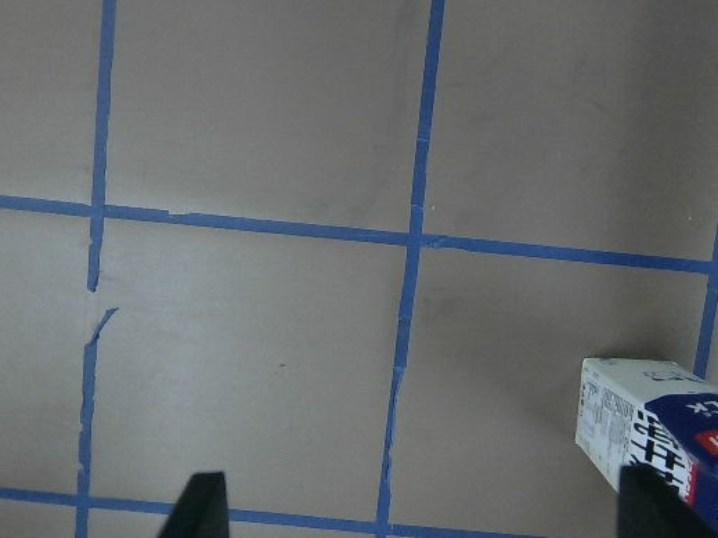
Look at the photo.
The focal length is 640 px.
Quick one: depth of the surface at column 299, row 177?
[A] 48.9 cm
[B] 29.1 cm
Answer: A
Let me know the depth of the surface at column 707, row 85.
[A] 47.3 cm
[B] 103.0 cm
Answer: A
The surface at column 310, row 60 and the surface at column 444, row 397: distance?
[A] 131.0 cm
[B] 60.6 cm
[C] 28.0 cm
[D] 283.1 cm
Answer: C
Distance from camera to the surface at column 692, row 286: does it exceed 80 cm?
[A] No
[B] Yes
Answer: A
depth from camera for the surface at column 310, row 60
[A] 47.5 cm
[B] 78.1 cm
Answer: A
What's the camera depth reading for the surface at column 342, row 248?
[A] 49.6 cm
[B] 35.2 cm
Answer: A
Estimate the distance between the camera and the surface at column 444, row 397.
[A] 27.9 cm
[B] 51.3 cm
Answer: B
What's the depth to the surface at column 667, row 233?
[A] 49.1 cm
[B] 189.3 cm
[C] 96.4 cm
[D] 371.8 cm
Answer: A
